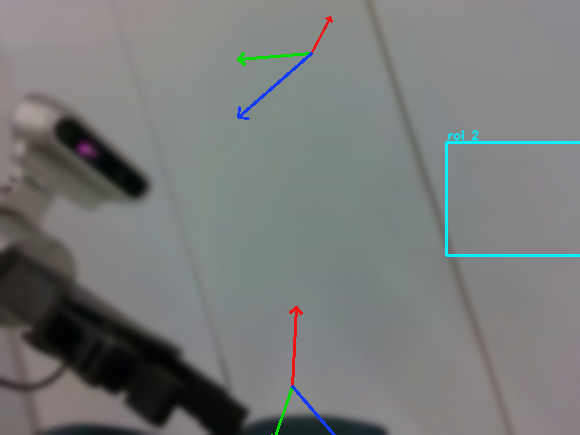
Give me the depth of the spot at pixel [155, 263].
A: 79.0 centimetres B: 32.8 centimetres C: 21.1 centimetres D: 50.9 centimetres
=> A
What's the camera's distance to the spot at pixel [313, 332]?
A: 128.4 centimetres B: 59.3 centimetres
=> B
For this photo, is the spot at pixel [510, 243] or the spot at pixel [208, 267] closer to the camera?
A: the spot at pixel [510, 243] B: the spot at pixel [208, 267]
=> A
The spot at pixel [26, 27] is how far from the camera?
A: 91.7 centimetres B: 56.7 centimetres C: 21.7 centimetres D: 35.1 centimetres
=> A
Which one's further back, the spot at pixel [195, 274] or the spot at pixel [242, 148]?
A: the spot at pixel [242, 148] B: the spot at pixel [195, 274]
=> B
